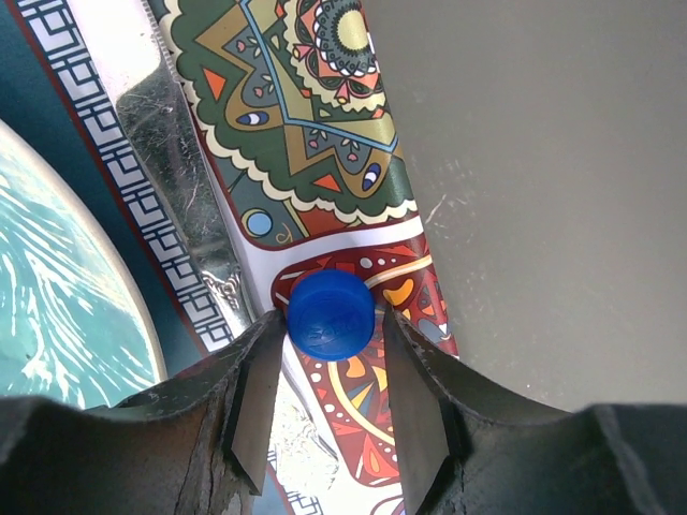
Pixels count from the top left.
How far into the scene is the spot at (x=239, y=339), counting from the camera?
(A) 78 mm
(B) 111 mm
(B)
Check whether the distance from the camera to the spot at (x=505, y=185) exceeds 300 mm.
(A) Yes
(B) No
(B)
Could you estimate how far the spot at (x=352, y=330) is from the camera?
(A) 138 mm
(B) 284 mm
(A)
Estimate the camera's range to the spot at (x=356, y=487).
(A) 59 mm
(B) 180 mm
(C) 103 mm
(B)
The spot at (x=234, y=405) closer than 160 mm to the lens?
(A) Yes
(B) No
(A)
